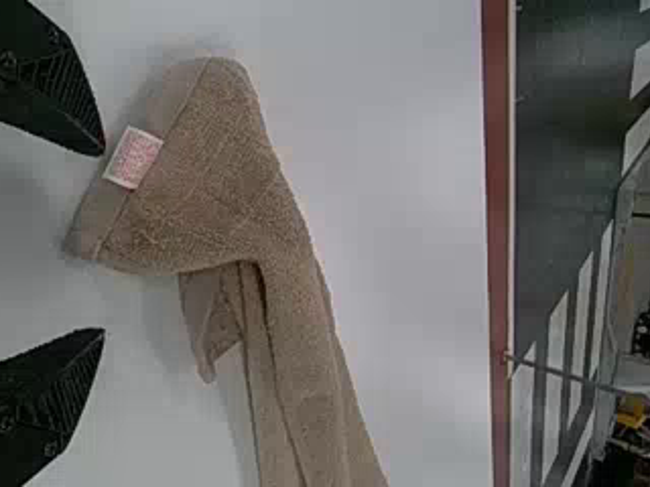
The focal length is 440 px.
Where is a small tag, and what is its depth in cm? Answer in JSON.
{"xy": [137, 149], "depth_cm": 21.2}
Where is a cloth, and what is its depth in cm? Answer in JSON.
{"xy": [159, 224], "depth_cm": 22.2}
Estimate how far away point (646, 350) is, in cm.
711.5
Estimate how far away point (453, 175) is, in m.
0.464
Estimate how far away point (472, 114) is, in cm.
47.2
